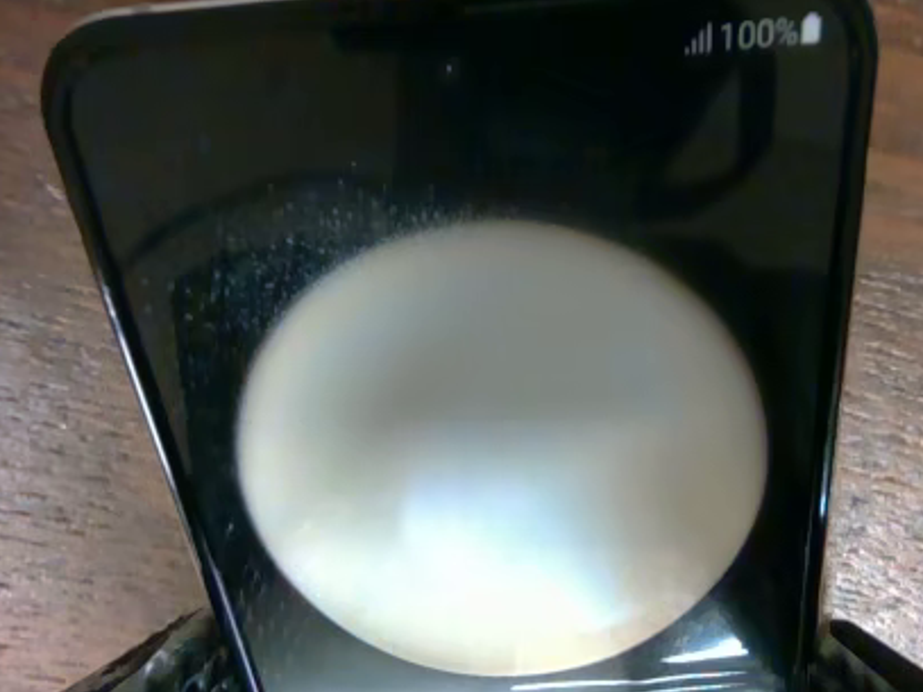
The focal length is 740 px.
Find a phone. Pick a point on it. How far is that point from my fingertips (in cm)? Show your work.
Where the fingertips would meet: pixel (531, 654), depth ≈ 9.5 cm
Phone: pixel (298, 128), depth ≈ 6.3 cm
Forward = object depth - fingertip depth = 6.3 - 9.5 = -3.2 cm
Right of the fingertips ≈ -2.0 cm
Down from the fingertips ≈ -5.7 cm
Straight-line distance = √(forward² + right² + down²) = √((-3.2)² + (-2.0)² + (-5.7)²) = 6.8 cm
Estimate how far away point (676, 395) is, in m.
0.07
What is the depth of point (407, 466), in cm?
7.5
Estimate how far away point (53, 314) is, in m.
0.08
